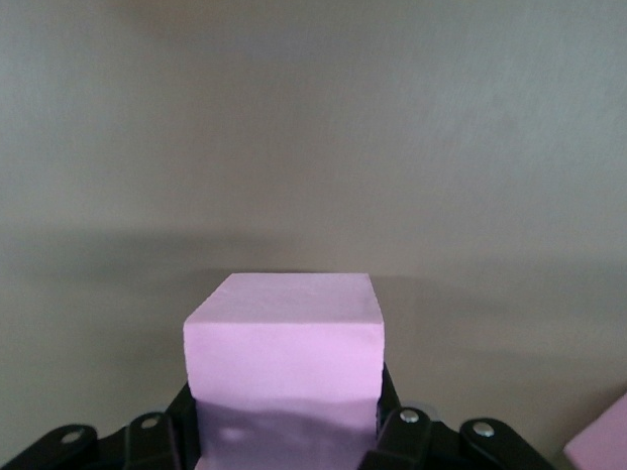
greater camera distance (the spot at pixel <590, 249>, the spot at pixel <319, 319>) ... the spot at pixel <590, 249>
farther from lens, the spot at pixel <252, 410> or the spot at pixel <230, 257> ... the spot at pixel <230, 257>
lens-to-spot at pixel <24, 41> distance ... 22.0 centimetres
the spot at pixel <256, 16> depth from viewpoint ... 20.8 centimetres
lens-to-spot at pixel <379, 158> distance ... 21.4 centimetres
